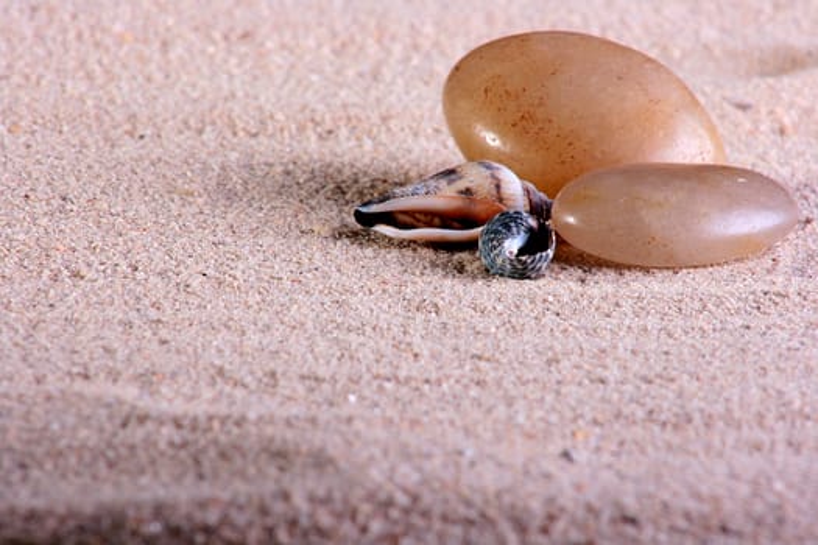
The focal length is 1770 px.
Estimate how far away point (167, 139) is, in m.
0.30
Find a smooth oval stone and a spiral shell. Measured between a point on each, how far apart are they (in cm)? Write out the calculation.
Smooth oval stone: at (574, 109), depth ≈ 27.2 cm
Spiral shell: at (518, 245), depth ≈ 25.2 cm
Difference in the image plane ≈ 2.3 cm
Depth difference = 27.2 − 25.2 = 2.0 cm
Distance = √(difference in the image plane² + depth difference²) = √(2.3² + 2.0²) = 3.0 cm
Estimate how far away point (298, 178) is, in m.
0.29
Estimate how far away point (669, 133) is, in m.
0.27
